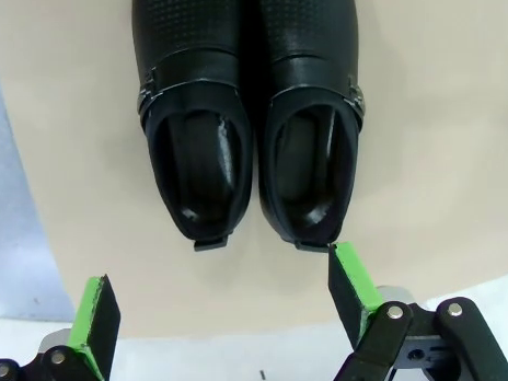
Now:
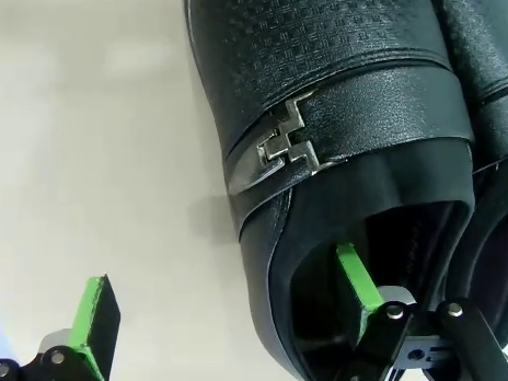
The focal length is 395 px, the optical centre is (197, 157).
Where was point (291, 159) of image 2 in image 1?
[147, 94]
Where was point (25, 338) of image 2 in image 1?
[49, 217]
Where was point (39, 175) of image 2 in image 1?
[62, 113]
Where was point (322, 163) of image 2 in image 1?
[156, 95]
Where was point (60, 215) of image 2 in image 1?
[72, 135]
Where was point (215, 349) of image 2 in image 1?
[163, 235]
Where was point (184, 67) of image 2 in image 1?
[133, 56]
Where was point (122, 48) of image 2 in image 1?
[102, 47]
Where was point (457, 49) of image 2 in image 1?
[263, 39]
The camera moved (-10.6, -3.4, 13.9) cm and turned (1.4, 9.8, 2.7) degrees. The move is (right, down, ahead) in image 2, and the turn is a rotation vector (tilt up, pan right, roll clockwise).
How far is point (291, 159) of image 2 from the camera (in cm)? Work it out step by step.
In image 1: (147, 94)
Lens distortion: small
Corrected for the turn = (147, 94) rotated by (-1.4, -9.8, -2.7) degrees = (74, 106)
Shift in x = 74 - 291 = -217 px
Pixels from centre = 74 - 197 = -123 px
Depth = (focal length * move right - pixels from centre * move ahead) / shift = (395 * (-10.6) - (-123) * 13.9) / (-217) = (-4187 - (-1709.7)) / (-217) = -2477.3 / (-217) = 11.4 cm
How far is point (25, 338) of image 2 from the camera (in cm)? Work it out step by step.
In image 1: (49, 217)
Lens distortion: too large to triangulate
Estimated depth: about 21.3 cm
